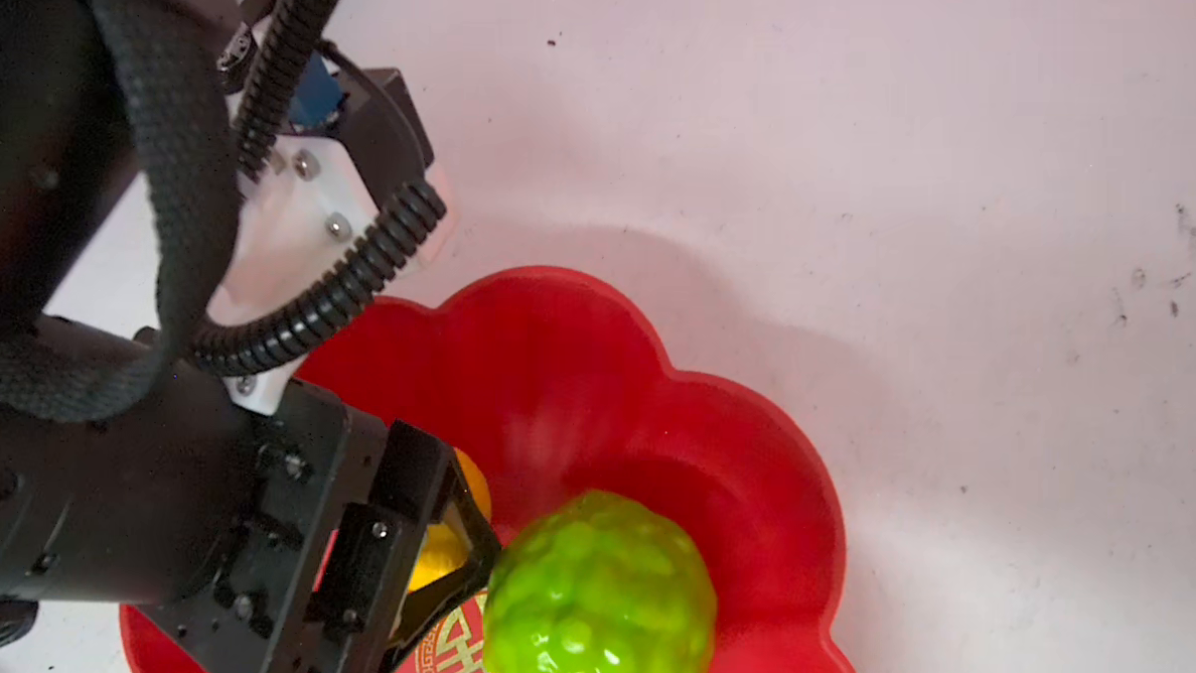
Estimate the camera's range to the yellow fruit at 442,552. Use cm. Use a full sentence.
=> Looking through the camera, the yellow fruit at 442,552 is about 21.1 centimeters away.
